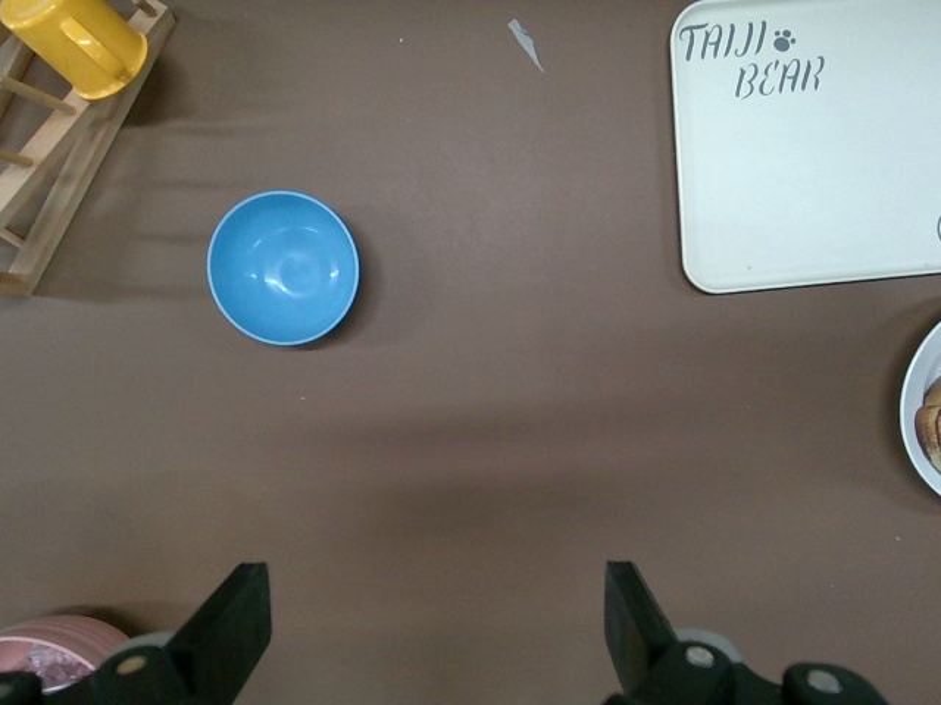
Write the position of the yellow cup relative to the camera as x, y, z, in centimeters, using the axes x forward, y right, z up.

(43.1, -30.1, 24.5)

